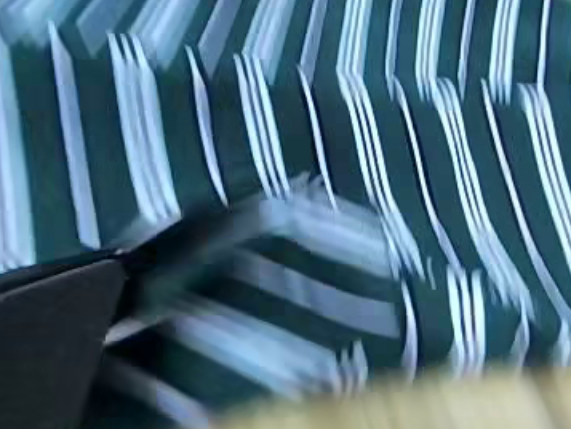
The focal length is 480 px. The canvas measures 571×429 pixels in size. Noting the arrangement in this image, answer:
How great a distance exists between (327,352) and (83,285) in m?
0.067

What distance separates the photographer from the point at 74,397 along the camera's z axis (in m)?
0.086

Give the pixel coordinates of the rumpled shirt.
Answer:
[330, 90]

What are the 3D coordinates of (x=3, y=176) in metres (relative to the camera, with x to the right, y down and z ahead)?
(-0.071, -0.010, 0.138)

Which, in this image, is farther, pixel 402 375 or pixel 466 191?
pixel 466 191

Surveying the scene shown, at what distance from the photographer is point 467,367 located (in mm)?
136

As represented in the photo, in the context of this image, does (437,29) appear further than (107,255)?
Yes

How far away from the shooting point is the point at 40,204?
13.6cm

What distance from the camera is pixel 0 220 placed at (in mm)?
132

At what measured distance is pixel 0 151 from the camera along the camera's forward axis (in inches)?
5.55

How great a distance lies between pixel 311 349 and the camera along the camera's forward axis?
0.131 metres

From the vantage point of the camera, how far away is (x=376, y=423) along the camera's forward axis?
12.5 centimetres

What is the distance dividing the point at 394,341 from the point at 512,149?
10.7 centimetres

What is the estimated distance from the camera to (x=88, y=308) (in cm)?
9.0

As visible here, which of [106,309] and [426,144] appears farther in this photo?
[426,144]

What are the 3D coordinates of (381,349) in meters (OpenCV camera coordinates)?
(0.027, 0.038, 0.134)

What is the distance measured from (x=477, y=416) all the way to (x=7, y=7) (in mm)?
191
